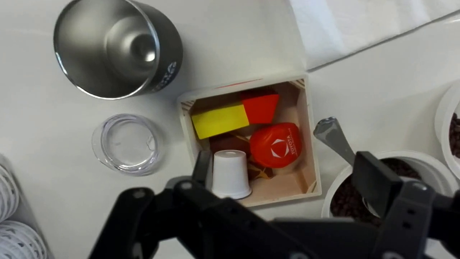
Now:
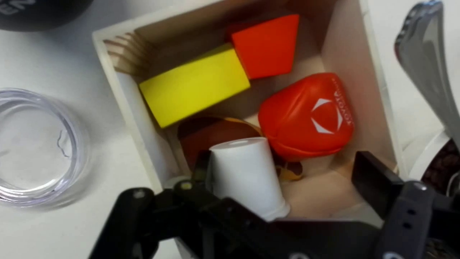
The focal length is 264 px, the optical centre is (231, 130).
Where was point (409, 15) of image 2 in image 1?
[319, 122]
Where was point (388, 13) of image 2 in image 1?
[343, 88]
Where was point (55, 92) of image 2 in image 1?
[147, 115]
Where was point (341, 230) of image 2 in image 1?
on the gripper
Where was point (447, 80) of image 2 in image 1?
[346, 145]
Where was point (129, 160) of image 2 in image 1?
[183, 155]
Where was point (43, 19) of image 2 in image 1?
[155, 92]
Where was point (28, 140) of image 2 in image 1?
[131, 138]
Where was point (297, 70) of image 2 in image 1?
[284, 116]
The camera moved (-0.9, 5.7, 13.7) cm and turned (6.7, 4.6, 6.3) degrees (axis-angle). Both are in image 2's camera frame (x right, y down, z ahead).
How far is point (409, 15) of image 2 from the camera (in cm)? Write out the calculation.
Match in image 1: (319, 122)
Lens distortion: small
Corrected for the turn = (319, 122) rotated by (-6.7, -4.6, -6.3) degrees = (296, 144)
Parallax in y = 144 - 15 = 129 px
Pixels from centre = 144 - 130 = 14 px
Depth = (focal length * move down - pixels from centre * move ahead) / parallax = (264 * 5.7 - 14 * 13.7) / 129 = (1504.8 - 191.8) / 129 = 1313 / 129 = 10.2 cm
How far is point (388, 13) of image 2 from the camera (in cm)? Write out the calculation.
Match in image 1: (343, 88)
Lens distortion: small
Corrected for the turn = (343, 88) rotated by (-6.7, -4.6, -6.3) degrees = (314, 110)
Parallax in y = 110 - 13 = 97 px
Pixels from centre = 110 - 130 = -20 px
Depth = (focal length * move down - pixels from centre * move ahead) / parallax = (264 * 5.7 - (-20) * 13.7) / 97 = (1504.8 - (-274)) / 97 = 1778.8 / 97 = 18.3 cm
